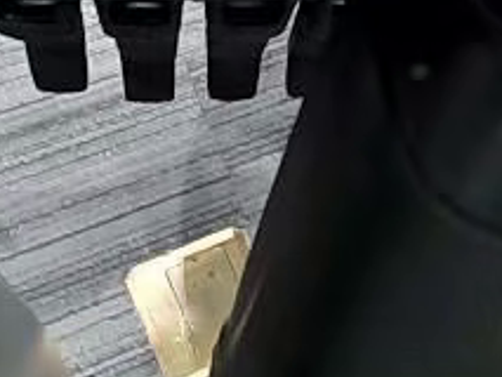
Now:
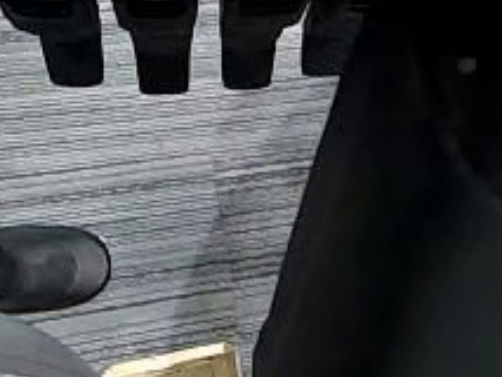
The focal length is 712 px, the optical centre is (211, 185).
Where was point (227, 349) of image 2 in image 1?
[236, 233]
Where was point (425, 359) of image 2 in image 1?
on the gripper
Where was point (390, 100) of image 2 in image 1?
on the gripper
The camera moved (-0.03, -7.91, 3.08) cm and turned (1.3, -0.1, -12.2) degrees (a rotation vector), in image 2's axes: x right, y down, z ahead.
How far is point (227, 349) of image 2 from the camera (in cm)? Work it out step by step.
Same point in image 1: (236, 233)
Lens distortion: small
Corrected for the turn = (236, 233) rotated by (-1.3, 0.1, 12.2) degrees = (225, 253)
Shift in y = 253 − 349 = -96 px
Pixels from centre = 253 − 185 = 68 px
Depth = (focal length × move down − pixels from centre × move ahead) / shift = (712 × (-7.91) − 68 × 3.08) / (-96) = (-5631.92 − 209.44) / (-96) = -5841.36 / (-96) = 60.8 cm
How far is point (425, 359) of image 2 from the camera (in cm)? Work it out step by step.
Same point in image 1: it moves with the camera, so can't triangulate
Depth ≈ 5.7 cm
